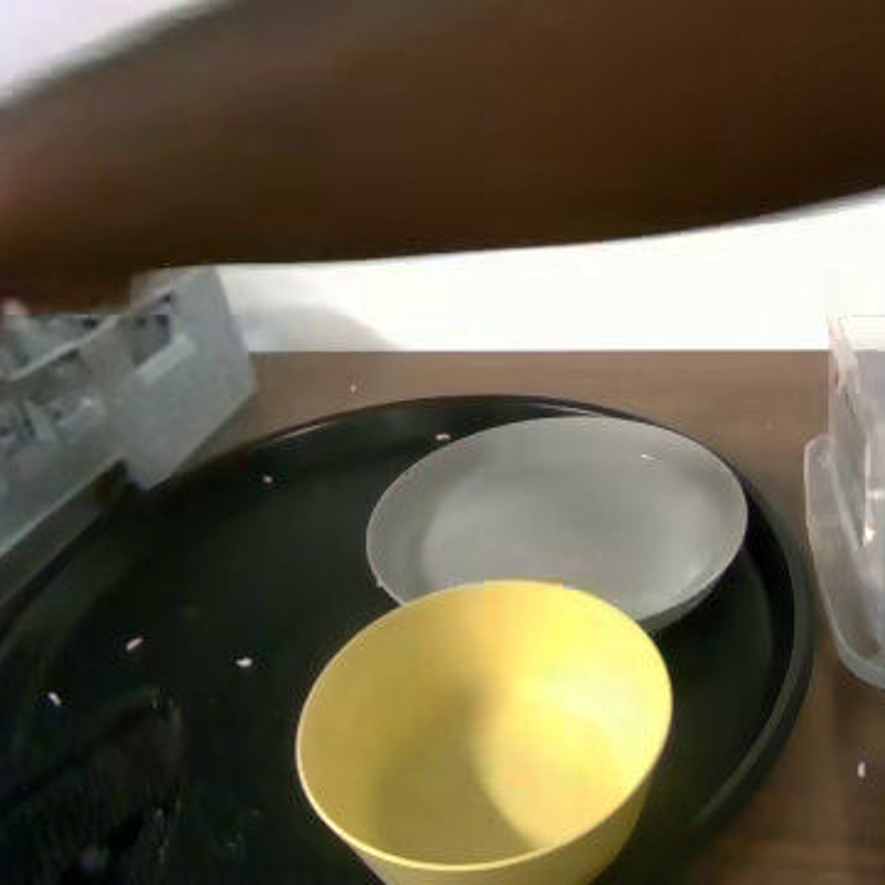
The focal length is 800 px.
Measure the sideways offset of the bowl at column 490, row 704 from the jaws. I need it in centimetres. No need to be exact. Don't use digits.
Left: three centimetres.
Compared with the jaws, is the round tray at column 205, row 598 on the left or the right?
Left.
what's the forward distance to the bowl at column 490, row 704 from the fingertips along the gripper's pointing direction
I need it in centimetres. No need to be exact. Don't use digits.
Sixteen centimetres.
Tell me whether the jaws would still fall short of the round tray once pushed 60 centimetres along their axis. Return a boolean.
False
